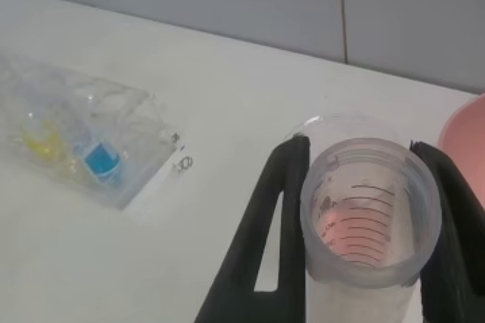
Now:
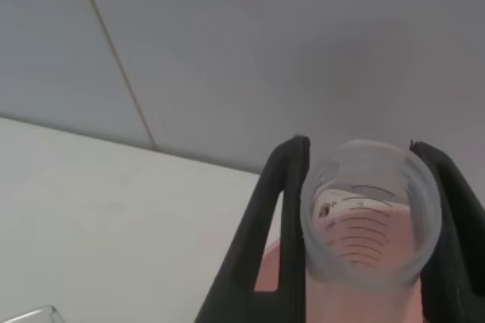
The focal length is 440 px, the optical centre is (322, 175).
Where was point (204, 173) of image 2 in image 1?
[385, 80]
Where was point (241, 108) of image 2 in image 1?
[427, 27]
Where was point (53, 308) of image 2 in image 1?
hidden
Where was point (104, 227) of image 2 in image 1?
[319, 109]
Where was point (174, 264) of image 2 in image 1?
[372, 134]
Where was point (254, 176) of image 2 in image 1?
[423, 84]
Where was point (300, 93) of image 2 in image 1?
[478, 14]
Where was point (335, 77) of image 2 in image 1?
out of view
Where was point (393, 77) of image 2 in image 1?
out of view
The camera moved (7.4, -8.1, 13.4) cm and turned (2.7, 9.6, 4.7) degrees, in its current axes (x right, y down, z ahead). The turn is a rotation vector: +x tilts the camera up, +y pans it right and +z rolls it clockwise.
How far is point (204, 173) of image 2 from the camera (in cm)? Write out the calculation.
Match in image 1: (385, 80)
Lens distortion: small
Without the rotation = (385, 80) rotated by (-2.7, -9.6, -4.7) degrees = (304, 100)
Disparity in x = 304 - 204 = 100 px
Pixels from centre = 304 - 322 = -18 px
Depth = (focal length × move right - pixels from centre × move ahead) / disparity = (440 × 7.4 - (-18) × 13.4) / 100 = (3256 - (-241.2)) / 100 = 3497.2 / 100 = 35.0 cm
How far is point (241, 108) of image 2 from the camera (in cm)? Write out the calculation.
Match in image 1: (427, 27)
Lens distortion: small
Without the rotation = (427, 27) rotated by (-2.7, -9.6, -4.7) degrees = (339, 48)
Disparity in x = 339 - 241 = 98 px
Pixels from centre = 339 - 322 = 17 px
Depth = (focal length × move right - pixels from centre × move ahead) / disparity = (440 × 7.4 - 17 × 13.4) / 98 = (3256 - 227.8) / 98 = 3028.2 / 98 = 30.9 cm
